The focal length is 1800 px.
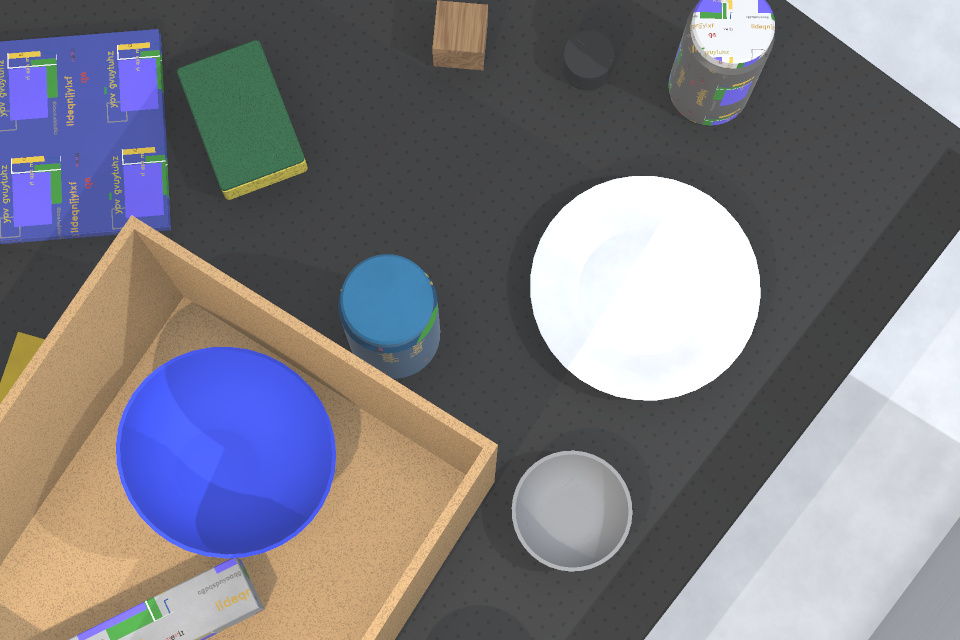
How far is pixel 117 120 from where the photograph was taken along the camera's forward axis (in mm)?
1479

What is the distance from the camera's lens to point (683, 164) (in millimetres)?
1485

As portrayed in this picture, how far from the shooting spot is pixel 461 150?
148.7 cm

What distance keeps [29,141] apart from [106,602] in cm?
38.1

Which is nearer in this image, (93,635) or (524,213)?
(93,635)

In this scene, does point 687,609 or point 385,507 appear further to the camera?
point 687,609

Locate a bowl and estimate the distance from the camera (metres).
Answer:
(572,511), 1.423 metres

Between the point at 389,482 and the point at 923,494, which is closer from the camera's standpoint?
the point at 389,482

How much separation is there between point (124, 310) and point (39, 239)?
0.572 feet

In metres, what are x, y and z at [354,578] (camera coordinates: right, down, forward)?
(-0.098, 0.203, 1.412)

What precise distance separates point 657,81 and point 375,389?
0.40 m

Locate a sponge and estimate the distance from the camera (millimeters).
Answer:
[242, 119], 1457 millimeters

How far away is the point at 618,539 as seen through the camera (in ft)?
4.59

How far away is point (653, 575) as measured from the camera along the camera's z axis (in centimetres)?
141.7

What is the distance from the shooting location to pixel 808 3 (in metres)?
2.35

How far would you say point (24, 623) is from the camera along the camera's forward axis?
4.607 ft

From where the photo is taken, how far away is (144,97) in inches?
58.39

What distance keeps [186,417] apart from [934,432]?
1.15 m

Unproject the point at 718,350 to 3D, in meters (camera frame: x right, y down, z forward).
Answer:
(0.190, 0.024, 1.437)
